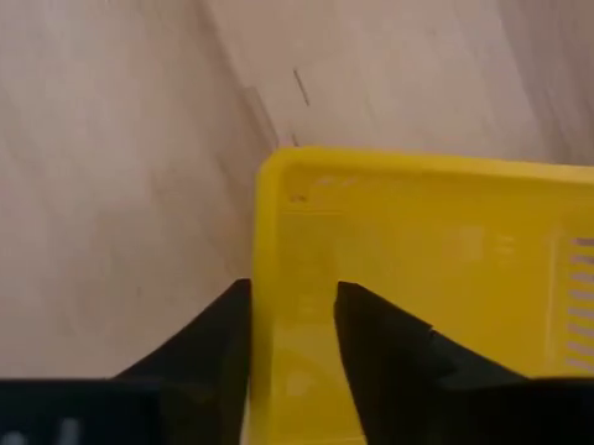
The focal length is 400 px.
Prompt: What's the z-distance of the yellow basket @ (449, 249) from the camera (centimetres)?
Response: 16.1 centimetres.

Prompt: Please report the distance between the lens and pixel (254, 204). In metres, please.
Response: 0.152 metres.

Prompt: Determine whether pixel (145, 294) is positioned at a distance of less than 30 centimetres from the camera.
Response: Yes.

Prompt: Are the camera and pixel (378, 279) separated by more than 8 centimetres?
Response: Yes.

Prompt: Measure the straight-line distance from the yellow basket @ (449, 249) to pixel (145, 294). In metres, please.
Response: 0.117 metres.

